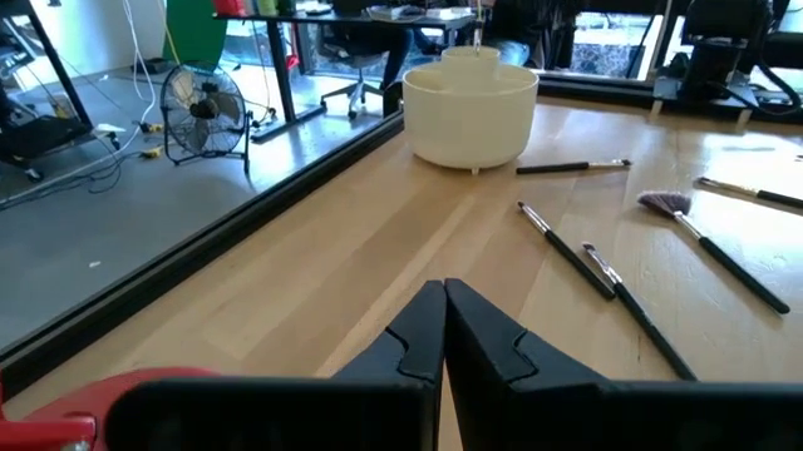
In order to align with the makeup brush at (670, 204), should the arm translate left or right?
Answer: Right.
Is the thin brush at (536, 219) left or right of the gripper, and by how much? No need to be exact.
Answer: Right: 11 cm.
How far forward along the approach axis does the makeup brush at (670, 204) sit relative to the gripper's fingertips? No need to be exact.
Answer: 27 cm.
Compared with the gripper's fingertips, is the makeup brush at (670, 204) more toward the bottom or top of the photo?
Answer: Top.
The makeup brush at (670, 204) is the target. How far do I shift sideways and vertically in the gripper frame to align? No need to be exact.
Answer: Right: 24 cm / down: 5 cm.
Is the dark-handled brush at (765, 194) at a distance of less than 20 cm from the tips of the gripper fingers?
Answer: No.
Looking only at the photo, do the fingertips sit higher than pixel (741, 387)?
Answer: Yes.
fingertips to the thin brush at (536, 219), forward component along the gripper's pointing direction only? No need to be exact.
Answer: 25 cm.
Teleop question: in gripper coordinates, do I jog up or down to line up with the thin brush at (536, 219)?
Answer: Down.
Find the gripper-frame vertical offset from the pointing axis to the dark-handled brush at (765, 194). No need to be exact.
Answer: Down: 5 cm.
